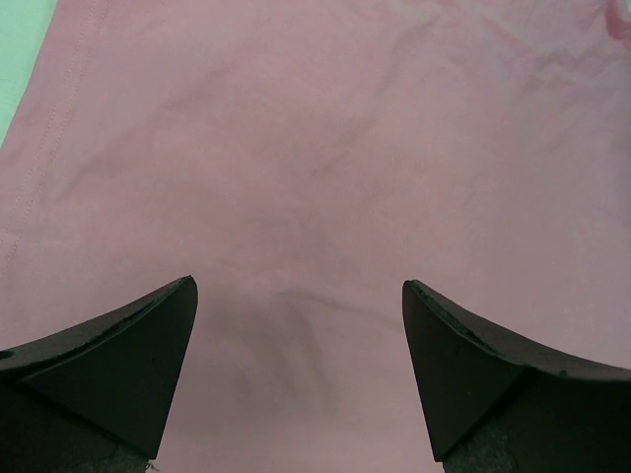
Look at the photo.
Compute the lateral displacement of the green cloth near 25,19 from the center of the fingertips. (in centimetres) Answer: 15.0 centimeters left
How much more must the gripper move forward for its fingers to be level with the green cloth near 25,19 (centimetres)? Answer: approximately 13.7 centimeters
